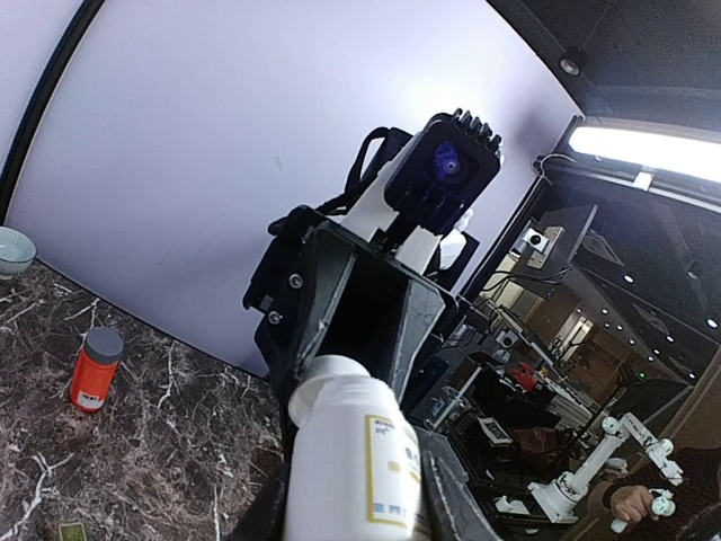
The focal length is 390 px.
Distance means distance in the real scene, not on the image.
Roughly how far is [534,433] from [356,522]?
13.289 feet

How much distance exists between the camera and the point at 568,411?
3.747 m

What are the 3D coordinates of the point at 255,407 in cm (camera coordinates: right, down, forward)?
(-17.6, 24.8, 66.8)

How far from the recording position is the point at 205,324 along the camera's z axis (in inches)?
30.44

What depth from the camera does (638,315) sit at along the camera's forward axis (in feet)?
14.502

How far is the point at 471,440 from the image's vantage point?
2.952 m

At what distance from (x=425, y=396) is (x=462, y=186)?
89.5cm

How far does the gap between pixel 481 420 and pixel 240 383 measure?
9.509 feet

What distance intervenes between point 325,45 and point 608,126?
553 mm

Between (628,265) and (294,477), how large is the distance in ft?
18.652

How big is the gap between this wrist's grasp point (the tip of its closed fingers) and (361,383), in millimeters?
26

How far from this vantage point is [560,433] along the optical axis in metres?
3.558

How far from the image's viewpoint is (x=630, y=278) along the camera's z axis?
14.550 feet

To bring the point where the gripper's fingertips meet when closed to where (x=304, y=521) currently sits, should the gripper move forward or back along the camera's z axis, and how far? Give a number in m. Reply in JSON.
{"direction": "back", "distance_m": 0.027}

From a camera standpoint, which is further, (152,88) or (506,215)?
(506,215)

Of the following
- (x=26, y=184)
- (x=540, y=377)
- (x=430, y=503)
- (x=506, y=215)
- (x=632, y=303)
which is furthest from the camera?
(x=632, y=303)

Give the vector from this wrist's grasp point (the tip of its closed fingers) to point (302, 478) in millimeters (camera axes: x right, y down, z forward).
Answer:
(-13, -9, -17)

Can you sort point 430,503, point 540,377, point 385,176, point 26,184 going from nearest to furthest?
point 430,503 → point 385,176 → point 26,184 → point 540,377

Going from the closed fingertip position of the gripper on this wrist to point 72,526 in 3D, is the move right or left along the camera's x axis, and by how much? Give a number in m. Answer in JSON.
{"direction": "left", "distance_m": 0.288}

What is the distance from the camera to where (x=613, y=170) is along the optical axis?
586 mm

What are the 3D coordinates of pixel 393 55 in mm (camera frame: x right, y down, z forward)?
(82, -417, 663)

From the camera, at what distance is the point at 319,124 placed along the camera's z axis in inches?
27.00

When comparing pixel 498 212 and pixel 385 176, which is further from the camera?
pixel 498 212

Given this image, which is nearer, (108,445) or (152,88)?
(108,445)

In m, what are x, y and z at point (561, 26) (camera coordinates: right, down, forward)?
(1.420, -1.657, 1.973)

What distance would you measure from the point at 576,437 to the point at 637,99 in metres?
3.056

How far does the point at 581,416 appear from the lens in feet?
12.066
